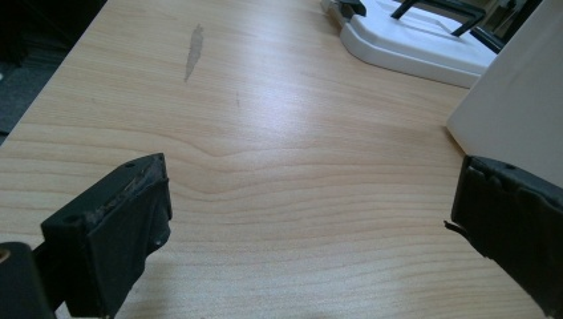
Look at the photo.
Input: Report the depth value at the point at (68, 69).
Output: Approximately 17.1 centimetres.
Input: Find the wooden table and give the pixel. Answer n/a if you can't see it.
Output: (278, 153)
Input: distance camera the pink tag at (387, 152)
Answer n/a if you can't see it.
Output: n/a
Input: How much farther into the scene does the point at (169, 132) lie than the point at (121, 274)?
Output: Approximately 9.6 centimetres.
